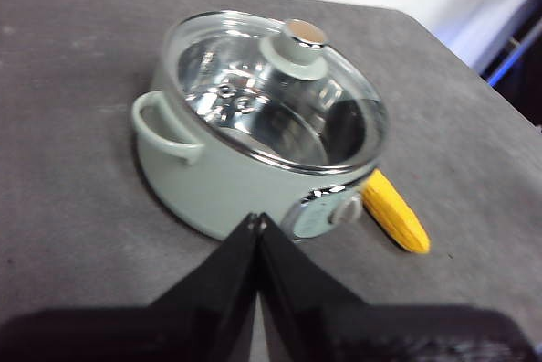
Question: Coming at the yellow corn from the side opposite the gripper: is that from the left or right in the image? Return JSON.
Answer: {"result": "right"}

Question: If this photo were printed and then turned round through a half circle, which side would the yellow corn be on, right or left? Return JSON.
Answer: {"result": "left"}

